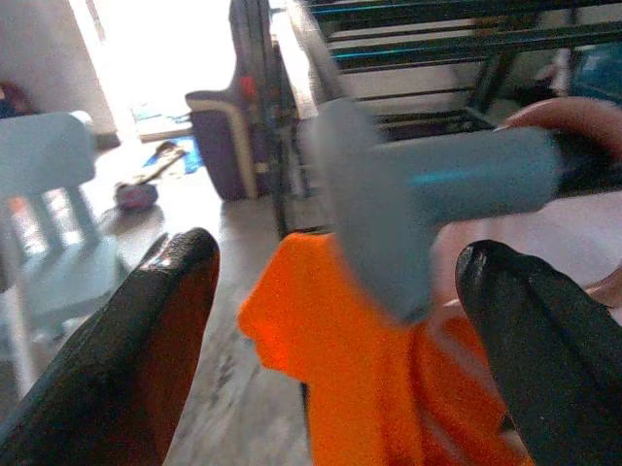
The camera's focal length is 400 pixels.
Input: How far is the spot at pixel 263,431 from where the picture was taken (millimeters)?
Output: about 852 millimeters
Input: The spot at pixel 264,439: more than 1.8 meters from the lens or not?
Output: no
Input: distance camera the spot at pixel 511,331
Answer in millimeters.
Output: about 76 millimeters
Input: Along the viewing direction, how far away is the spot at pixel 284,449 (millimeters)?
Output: about 821 millimeters
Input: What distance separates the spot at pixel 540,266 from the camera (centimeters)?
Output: about 7.7 centimeters
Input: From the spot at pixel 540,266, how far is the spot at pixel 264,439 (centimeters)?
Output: about 89.2 centimeters
